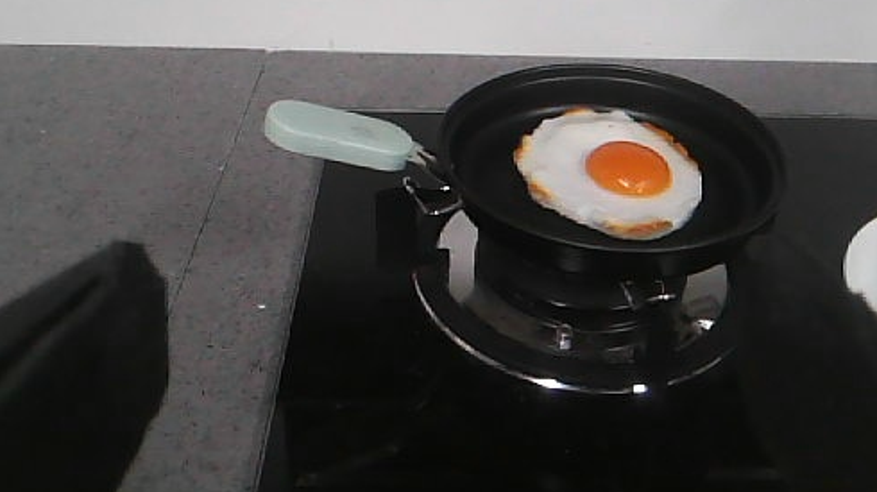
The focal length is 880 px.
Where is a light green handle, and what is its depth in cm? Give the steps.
Position in the image: (303, 127)
Edge pixels: (265, 119), (412, 151)
Size in pixels = sqrt((412 - 265)^2 + (151 - 119)^2) = 150 px
True size: about 6.4 cm
Distance from the camera = focal length * true size / size in pixels = 880 * 6.4 / 150 = 37.5 cm
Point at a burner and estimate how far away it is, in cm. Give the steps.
Position in the image: (557, 330)
Edge pixels: (416, 282), (728, 345)
Size in pixels = sqrt((728 - 416)^2 + (345 - 282)^2) = 318 px
True size: about 15.4 cm
Distance from the camera = focal length * true size / size in pixels = 880 * 15.4 / 318 = 42.6 cm
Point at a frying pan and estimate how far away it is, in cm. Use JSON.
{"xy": [732, 145], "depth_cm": 45.1}
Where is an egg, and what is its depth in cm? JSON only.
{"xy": [605, 169], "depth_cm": 42.1}
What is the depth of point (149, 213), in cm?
50.6
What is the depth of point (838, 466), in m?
0.085
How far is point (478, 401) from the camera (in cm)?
39.1
